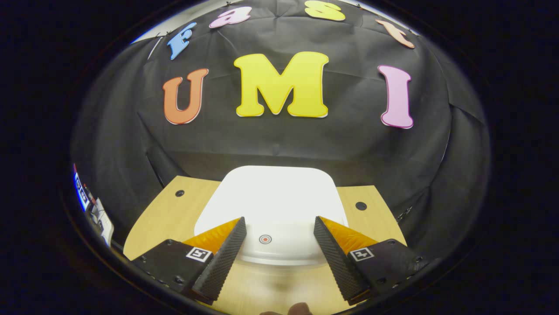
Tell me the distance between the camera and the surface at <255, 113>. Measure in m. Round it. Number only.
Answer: 0.49
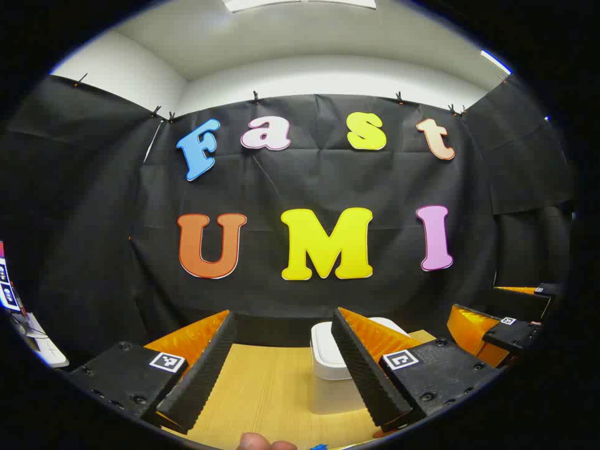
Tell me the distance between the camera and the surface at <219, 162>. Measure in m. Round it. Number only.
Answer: 0.77
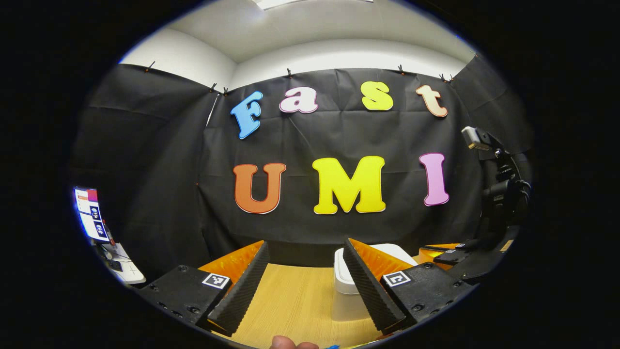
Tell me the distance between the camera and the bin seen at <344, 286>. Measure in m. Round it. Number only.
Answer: 0.24
